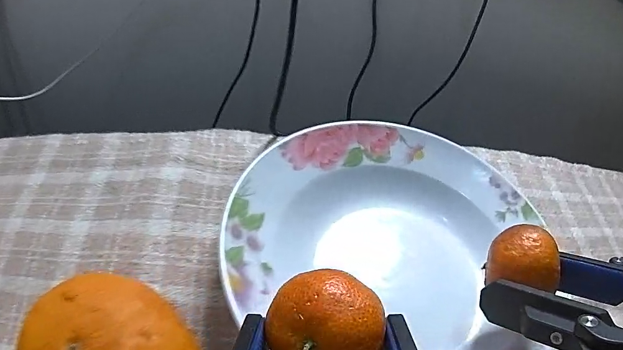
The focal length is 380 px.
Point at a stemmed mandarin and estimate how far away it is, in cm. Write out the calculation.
Pixel: (325, 334)
Opposite edges: (264, 335), (384, 323)
Size in the image = √((384 − 264)² + (335 − 323)²) = 121 px
True size ≈ 3.5 cm
Depth = focal length × true size ÷ size in the image = 380 × 3.5 ÷ 121 = 11.0 cm
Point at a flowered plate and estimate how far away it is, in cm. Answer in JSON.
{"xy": [513, 212], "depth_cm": 20.8}
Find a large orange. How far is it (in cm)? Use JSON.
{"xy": [103, 349], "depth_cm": 9.8}
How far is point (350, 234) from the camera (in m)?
0.201
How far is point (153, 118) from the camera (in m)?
0.379
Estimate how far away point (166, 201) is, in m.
0.199
